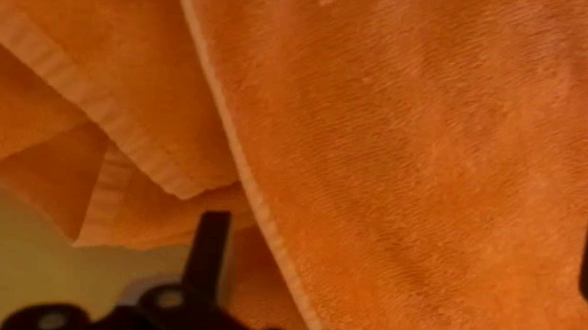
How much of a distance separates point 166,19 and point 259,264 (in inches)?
4.64

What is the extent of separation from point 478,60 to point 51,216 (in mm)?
194

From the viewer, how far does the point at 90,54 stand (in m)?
0.23

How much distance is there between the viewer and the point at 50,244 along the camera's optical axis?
31.2 cm

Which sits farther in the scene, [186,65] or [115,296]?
[115,296]

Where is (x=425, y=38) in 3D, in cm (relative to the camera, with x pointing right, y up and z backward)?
(4.8, 4.7, -24.1)

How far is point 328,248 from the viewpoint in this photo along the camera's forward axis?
25.5 centimetres

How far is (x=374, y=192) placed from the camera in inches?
10.10

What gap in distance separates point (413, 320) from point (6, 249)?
0.636 ft

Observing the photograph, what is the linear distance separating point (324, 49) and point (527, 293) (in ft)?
0.47

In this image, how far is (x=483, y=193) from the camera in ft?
0.88

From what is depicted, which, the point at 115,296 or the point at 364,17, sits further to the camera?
the point at 115,296

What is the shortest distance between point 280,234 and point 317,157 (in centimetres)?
3.3

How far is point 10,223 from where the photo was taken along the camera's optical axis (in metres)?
0.31

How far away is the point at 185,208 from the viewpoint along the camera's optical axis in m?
0.28

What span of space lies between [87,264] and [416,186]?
0.17m

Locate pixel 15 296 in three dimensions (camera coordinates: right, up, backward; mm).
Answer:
(-139, -66, -323)

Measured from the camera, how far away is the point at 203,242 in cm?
13.7

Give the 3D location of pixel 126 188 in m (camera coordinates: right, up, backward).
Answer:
(-0.071, -0.010, -0.275)

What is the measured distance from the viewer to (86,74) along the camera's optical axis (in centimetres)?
23.4

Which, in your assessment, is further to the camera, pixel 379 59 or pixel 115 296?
pixel 115 296
